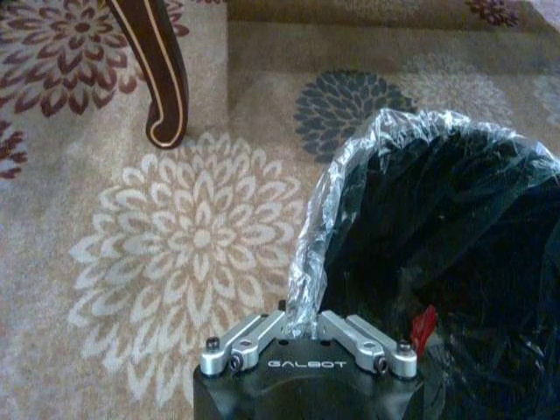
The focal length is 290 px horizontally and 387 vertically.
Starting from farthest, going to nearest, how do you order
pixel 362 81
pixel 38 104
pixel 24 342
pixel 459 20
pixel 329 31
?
pixel 459 20, pixel 329 31, pixel 362 81, pixel 38 104, pixel 24 342

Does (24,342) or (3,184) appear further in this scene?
(3,184)

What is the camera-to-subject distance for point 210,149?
2.105 feet

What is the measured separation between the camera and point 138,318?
1.502 feet

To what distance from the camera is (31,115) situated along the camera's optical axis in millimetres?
632

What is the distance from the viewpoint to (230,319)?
18.58 inches

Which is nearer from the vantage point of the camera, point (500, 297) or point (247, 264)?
point (500, 297)

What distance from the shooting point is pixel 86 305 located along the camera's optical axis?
0.459 meters

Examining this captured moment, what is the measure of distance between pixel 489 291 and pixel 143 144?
2.114 feet

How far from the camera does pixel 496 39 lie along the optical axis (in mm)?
1017

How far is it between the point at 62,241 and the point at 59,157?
0.552ft

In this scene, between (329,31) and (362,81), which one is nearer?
(362,81)

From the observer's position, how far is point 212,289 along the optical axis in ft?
1.618

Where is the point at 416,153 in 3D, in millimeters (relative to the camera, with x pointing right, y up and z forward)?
(98, 32, 208)

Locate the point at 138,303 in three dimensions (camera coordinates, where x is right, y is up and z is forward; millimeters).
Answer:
(-241, -116, 469)

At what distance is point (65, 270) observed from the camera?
18.97 inches

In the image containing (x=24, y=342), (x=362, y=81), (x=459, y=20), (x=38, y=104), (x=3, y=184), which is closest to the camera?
(x=24, y=342)

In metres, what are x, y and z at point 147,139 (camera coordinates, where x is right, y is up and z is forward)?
(-0.305, 0.120, 0.636)

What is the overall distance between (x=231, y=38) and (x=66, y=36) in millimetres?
448

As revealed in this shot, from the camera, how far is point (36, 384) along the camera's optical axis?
40.3cm

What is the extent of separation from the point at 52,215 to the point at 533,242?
27.40 inches

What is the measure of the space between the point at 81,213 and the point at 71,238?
0.043 meters

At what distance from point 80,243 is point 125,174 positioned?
134 mm
